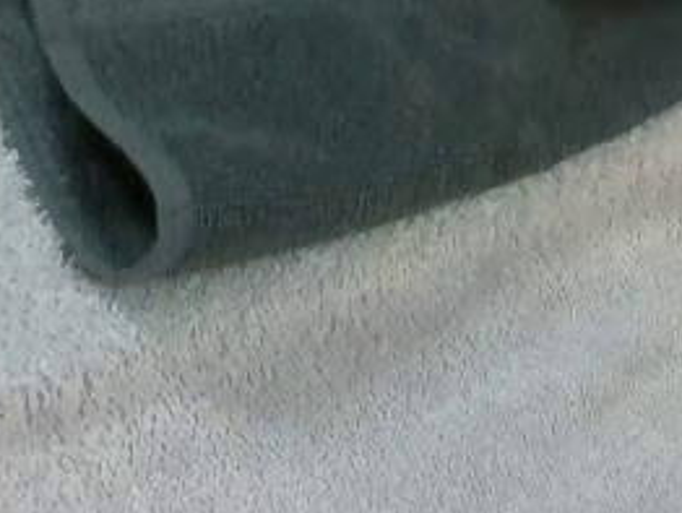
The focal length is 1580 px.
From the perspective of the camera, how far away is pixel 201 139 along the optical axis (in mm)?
382

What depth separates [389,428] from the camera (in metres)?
0.398

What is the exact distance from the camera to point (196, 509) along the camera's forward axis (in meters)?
0.365

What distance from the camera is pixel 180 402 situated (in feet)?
1.211

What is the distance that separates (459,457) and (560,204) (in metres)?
0.084

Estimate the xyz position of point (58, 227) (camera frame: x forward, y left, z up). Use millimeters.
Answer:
(361, 63, 7)

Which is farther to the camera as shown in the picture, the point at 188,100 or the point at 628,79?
the point at 628,79

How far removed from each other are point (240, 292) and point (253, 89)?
5.1 cm

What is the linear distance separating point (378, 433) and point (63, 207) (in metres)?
0.097

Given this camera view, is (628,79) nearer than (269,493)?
No

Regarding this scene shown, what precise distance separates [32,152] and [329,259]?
8.0 centimetres

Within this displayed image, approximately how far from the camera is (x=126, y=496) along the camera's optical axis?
356 millimetres

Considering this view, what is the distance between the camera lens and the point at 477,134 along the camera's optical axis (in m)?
0.432

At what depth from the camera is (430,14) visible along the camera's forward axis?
0.432m

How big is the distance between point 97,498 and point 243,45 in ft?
0.383

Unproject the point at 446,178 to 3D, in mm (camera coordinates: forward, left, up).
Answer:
(423, -28, 21)

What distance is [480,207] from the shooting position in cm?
43.1

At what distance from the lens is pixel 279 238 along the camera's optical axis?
0.388 metres

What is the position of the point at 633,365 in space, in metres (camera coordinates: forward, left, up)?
(0.450, -0.084, -0.031)

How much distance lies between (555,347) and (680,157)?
8.6 centimetres
